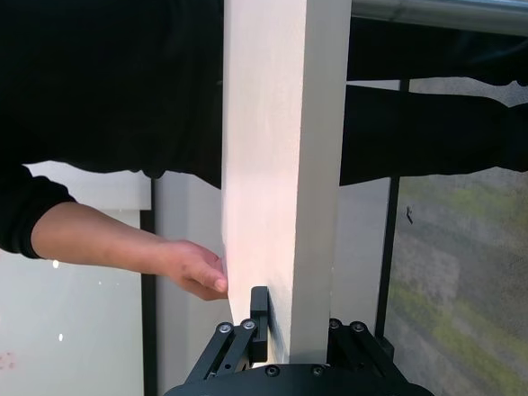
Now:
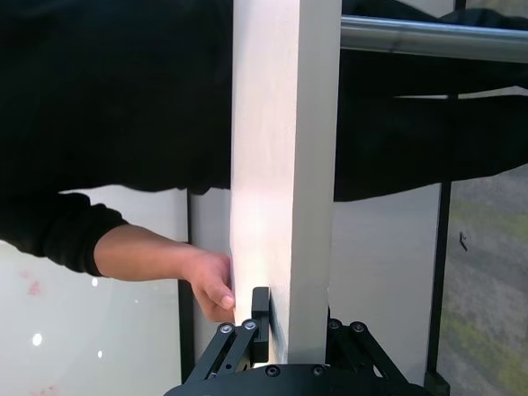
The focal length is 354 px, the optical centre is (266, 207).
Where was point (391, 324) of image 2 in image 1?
[344, 292]
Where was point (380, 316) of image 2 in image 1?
[333, 285]
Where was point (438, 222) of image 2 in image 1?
[389, 198]
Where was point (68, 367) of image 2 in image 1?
[28, 333]
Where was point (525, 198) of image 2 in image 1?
hidden
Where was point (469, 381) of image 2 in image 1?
[409, 341]
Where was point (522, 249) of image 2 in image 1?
[456, 219]
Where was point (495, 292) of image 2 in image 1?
[433, 259]
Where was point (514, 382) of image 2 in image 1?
[445, 336]
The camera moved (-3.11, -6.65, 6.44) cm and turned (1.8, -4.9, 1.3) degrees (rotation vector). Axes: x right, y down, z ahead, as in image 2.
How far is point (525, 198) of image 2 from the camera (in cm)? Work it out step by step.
Same point in image 1: hidden, so can't triangulate
Depth by eye ~ 100.2 cm
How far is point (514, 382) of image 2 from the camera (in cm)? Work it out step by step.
Same point in image 1: (445, 336)
Lens distortion: small
Without the rotation = (445, 336) rotated by (-1.8, 4.9, -1.3) degrees = (491, 351)
Shift in y = 351 - 382 = -31 px
Pixels from centre = 351 - 207 = 144 px
Depth = (focal length * move down - pixels from centre * move ahead) / shift = (354 * (-6.65) - 144 * 6.44) / (-31) = (-2354.1 - 927.36) / (-31) = -3281.46 / (-31) = 105.9 cm
